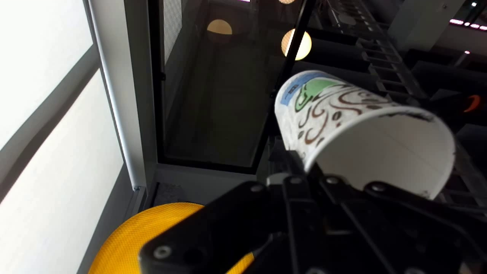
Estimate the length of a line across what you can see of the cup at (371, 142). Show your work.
Physical span ≈ 12.1 cm
Edge pixels: (274, 107), (450, 172)
Span in pixels = √((450 - 274)² + (172 - 107)²) = 188 px
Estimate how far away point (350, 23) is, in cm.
365.5
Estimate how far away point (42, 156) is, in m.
0.741
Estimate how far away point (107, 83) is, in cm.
105.2
